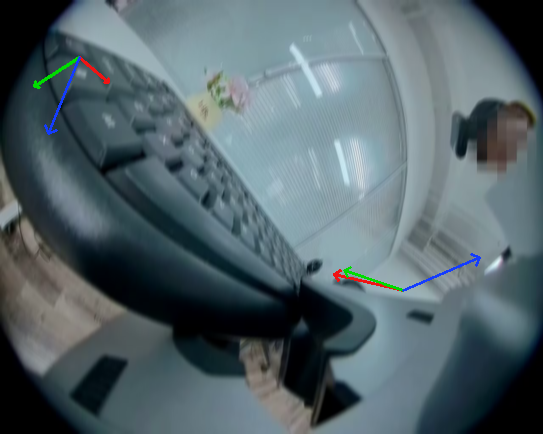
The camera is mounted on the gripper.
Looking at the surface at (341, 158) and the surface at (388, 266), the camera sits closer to the surface at (341, 158).
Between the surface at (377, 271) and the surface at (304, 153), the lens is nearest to the surface at (304, 153).
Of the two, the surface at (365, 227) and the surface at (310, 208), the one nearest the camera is the surface at (310, 208).
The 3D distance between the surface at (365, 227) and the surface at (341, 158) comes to 92.9 centimeters.
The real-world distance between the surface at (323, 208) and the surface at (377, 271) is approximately 265.5 centimeters.
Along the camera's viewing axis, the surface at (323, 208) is 94.9 centimeters out.
